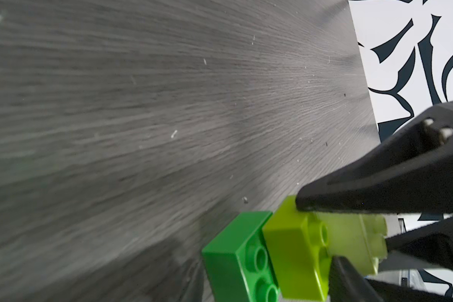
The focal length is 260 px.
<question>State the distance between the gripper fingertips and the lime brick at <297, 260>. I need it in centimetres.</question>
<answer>1.5 cm</answer>
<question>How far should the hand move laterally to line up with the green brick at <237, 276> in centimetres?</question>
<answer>0.9 cm to the left</answer>
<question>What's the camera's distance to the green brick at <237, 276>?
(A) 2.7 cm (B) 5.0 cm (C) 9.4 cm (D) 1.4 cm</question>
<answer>(C) 9.4 cm</answer>
